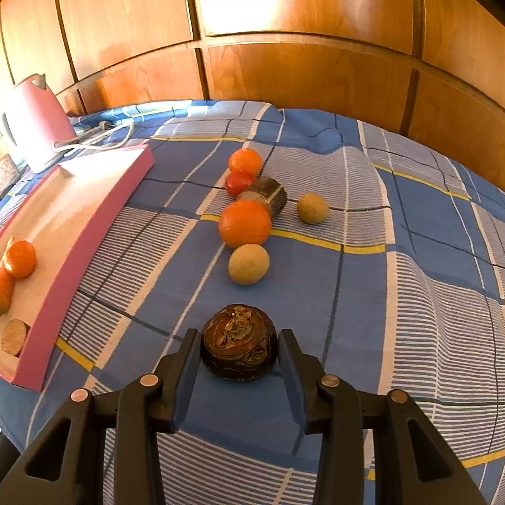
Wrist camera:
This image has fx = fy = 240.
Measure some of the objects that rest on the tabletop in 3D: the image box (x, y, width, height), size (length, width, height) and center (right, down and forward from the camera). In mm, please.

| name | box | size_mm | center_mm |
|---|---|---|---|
| small potato | [228, 244, 42, 42] | [27, 20, 20] | [-2, 10, 160] |

